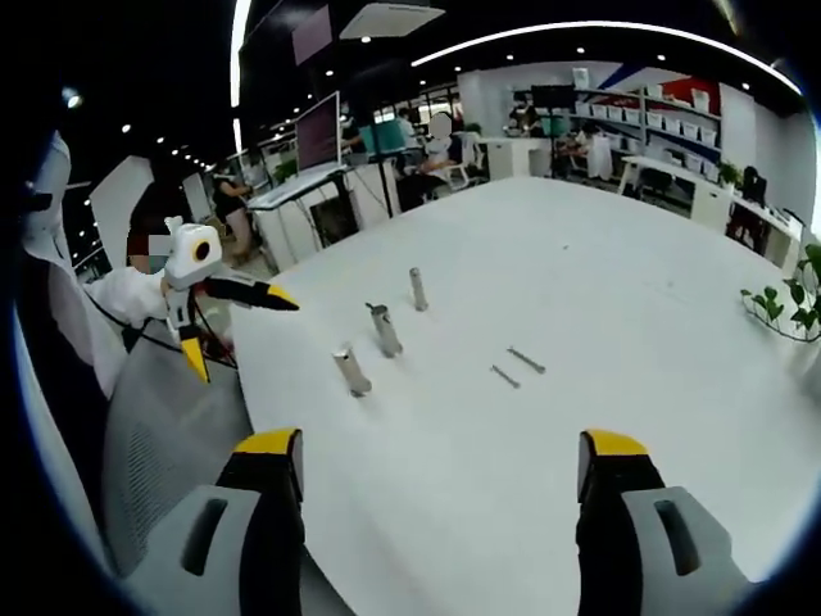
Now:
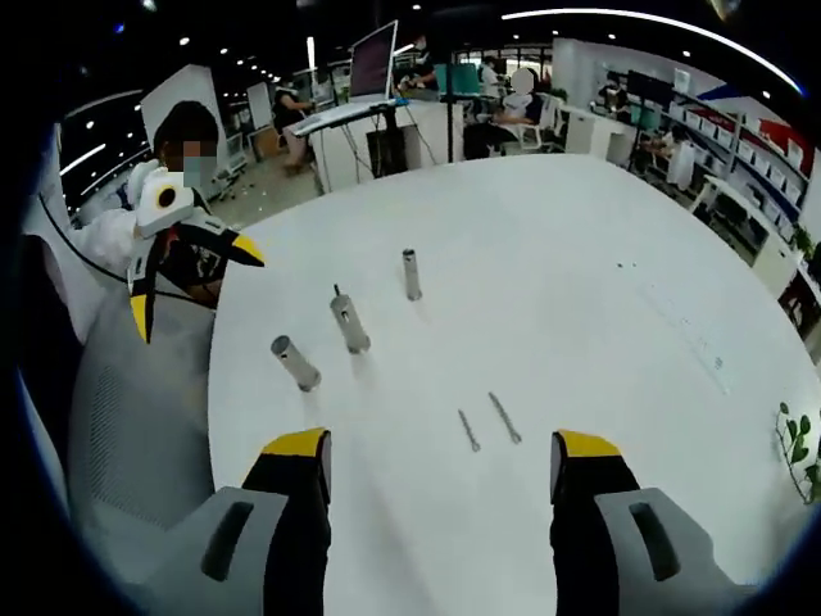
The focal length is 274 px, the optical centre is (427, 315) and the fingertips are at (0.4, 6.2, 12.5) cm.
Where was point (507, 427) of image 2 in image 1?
[531, 365]
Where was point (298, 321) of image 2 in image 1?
[333, 347]
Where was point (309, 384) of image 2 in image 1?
[362, 390]
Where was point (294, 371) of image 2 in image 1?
[349, 377]
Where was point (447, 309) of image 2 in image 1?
[451, 309]
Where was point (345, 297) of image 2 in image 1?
[381, 306]
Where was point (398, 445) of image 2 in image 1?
[456, 404]
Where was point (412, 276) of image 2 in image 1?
[418, 290]
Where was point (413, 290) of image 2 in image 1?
[421, 302]
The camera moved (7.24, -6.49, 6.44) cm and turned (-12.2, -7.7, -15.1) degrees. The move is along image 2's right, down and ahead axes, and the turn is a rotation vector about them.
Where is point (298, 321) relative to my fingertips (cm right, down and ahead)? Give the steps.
Match in image 1: (333, 347)
Lens distortion: small
Without the rotation = (333, 347) rotated by (12.2, 7.7, 15.1) degrees = (374, 269)
Parallax in x = 374 - 298 = 76 px
Pixels from centre = 374 - 427 = -53 px
Depth = (focal length * move right - pixels from centre * move ahead) / parallax = (274 * 7.24 - (-53) * 6.44) / 76 = (1983.76 - (-341.32)) / 76 = 2325.08 / 76 = 30.6 cm
Right of the camera: about -15.7 cm
Down from the camera: about 0.7 cm
Offset = (right, down, depth) - fingertips = (-15.7, 0.7, 30.6) - (0.4, 6.2, 12.5) = (-16.1, -5.5, 18.1) cm
Would closing now pinch that exact spot? no
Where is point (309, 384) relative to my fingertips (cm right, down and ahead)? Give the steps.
Match in image 1: (362, 390)
Lens distortion: too large to triangulate
Depth: about 23.8 cm
Right of the camera: about -11.2 cm
Down from the camera: about 6.5 cm
Offset = (right, down, depth) - fingertips = (-11.2, 6.5, 23.8) - (0.4, 6.2, 12.5) = (-11.6, 0.3, 11.3) cm
Would closing now pinch that exact spot? no
